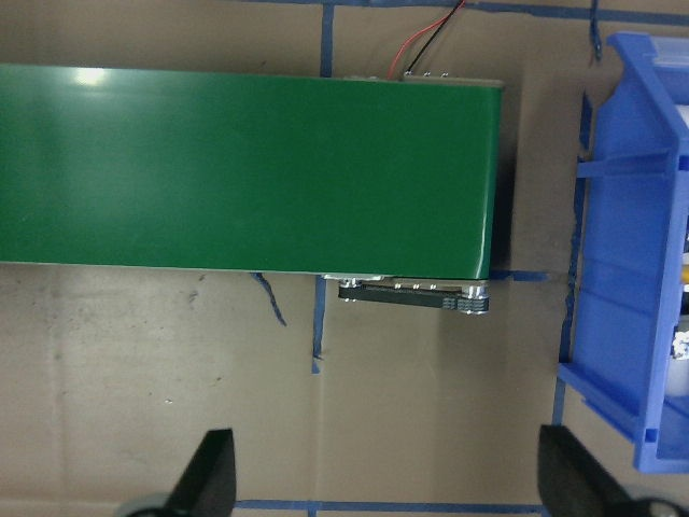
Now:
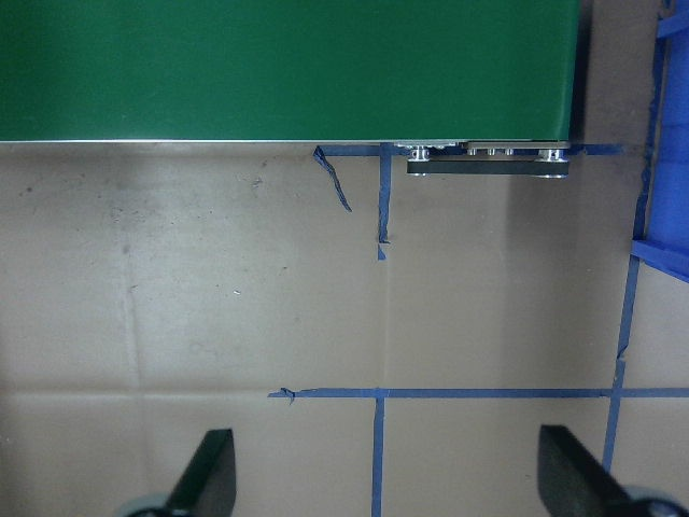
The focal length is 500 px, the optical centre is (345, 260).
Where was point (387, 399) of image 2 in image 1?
[318, 511]
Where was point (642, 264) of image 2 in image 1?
[567, 387]
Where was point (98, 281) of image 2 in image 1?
[28, 386]
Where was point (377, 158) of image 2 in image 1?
[312, 277]
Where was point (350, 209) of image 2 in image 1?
[285, 324]
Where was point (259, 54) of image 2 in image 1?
[193, 189]
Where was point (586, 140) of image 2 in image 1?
[512, 267]
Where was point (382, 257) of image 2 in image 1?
[316, 371]
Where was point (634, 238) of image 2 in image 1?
[560, 360]
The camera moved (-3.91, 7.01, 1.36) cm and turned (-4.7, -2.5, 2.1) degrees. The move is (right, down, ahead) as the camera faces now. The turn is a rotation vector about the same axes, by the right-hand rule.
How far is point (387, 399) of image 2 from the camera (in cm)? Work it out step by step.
Same point in image 1: (318, 511)
Lens distortion: small
Corrected for the turn = (318, 511) rotated by (4.7, 2.5, -2.1) degrees = (349, 462)
Parallax in y = 462 − 399 = 63 px
Pixels from centre = 462 − 260 = 202 px
Depth = (focal length × move down − pixels from centre × move ahead) / parallax = (500 × 7.01 − 202 × 1.36) / 63 = (3505 − 274.72) / 63 = 3230.28 / 63 = 51.3 cm
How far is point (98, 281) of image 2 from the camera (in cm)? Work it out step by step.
Same point in image 1: (28, 386)
Lens distortion: small
Corrected for the turn = (28, 386) rotated by (4.7, 2.5, -2.1) degrees = (67, 351)
Parallax in y = 351 − 281 = 70 px
Pixels from centre = 351 − 260 = 91 px
Depth = (focal length × move down − pixels from centre × move ahead) / parallax = (500 × 7.01 − 91 × 1.36) / 70 = (3505 − 123.76) / 70 = 3381.24 / 70 = 48.3 cm
